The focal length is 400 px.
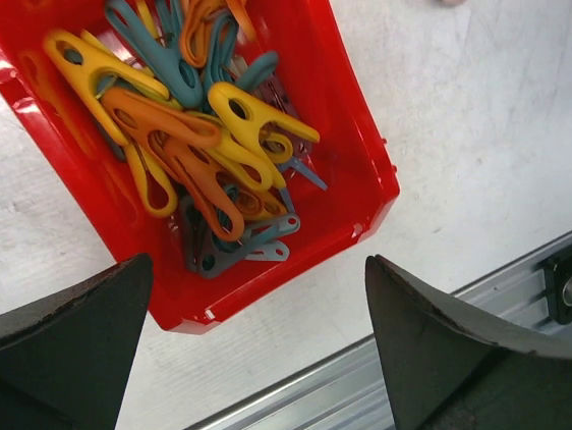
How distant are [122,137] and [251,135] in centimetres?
6.0

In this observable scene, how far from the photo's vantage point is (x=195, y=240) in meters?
0.214

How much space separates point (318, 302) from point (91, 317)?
199mm

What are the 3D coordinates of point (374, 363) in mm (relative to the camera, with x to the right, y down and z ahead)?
(68, 115, 312)

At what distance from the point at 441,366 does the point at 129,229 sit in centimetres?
12.1

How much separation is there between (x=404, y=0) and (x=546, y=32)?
0.113 metres

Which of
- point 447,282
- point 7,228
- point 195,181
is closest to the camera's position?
point 195,181

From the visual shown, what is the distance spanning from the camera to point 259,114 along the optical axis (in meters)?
0.187

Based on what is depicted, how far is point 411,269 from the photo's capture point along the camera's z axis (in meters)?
0.297

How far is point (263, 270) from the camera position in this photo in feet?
0.713

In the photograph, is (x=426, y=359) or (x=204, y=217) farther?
(x=204, y=217)

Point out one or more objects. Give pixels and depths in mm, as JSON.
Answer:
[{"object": "red bin", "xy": [362, 151], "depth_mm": 177}]

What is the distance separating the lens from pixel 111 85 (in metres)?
0.183

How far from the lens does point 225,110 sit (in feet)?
0.600

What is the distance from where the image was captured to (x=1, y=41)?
12.5 centimetres

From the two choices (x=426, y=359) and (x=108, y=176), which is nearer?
(x=426, y=359)

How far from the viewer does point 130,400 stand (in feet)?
0.846

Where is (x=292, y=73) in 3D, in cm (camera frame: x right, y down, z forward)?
(0.3, -6.8, 19.4)
